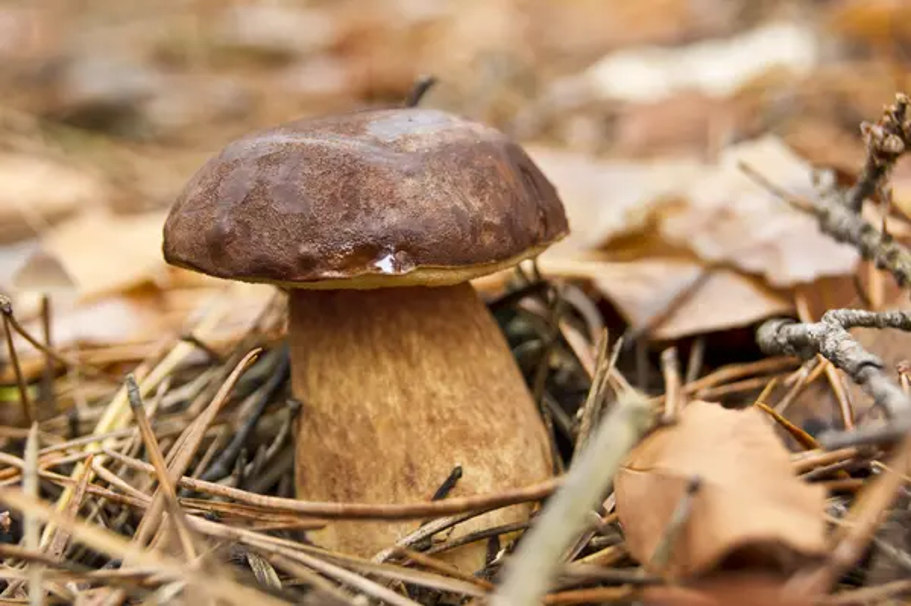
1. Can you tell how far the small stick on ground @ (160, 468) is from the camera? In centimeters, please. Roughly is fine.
The scene depth at the small stick on ground @ (160, 468) is 25 centimeters.
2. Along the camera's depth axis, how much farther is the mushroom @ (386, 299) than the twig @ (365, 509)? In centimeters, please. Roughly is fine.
From the viewpoint, the mushroom @ (386, 299) is farther than the twig @ (365, 509) by approximately 5 centimeters.
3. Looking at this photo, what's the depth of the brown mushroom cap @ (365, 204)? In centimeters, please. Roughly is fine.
The range from the camera to the brown mushroom cap @ (365, 204) is 24 centimeters.
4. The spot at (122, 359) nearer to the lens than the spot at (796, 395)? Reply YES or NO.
NO
